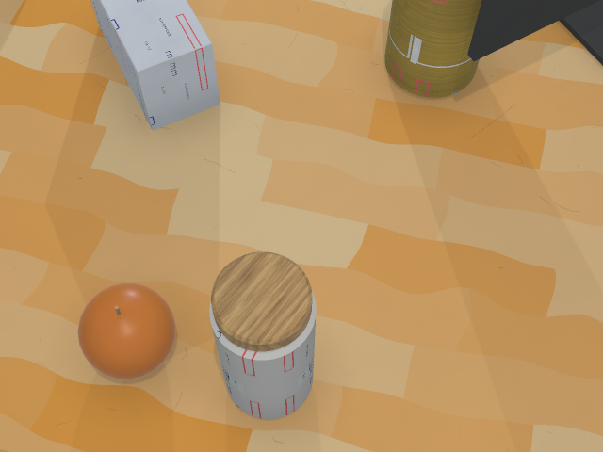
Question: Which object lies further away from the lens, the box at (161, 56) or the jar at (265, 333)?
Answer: the box

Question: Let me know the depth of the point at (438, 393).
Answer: around 59 centimetres

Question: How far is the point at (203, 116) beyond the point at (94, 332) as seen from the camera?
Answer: around 15 centimetres

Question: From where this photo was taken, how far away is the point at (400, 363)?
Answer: around 60 centimetres

